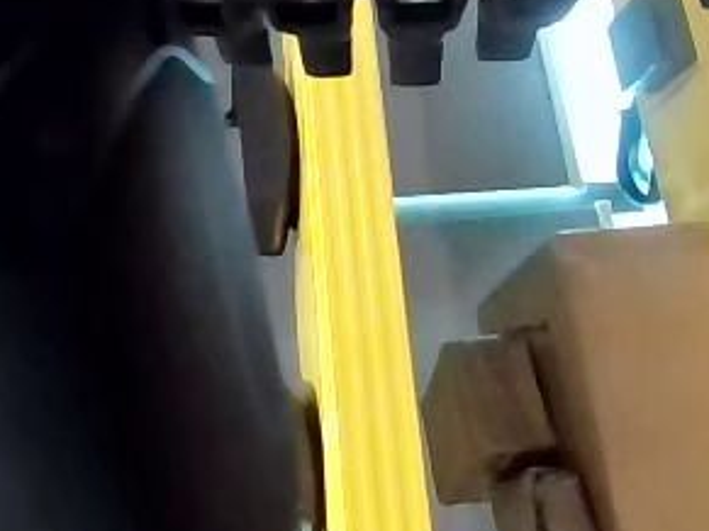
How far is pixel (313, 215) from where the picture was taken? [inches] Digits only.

17.3

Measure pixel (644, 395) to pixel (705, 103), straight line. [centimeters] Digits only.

42.7

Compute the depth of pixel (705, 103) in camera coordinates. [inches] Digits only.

35.8

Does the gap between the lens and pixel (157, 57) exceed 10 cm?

No.

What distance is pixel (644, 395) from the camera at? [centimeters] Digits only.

66.9

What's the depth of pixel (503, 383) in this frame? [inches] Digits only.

29.8

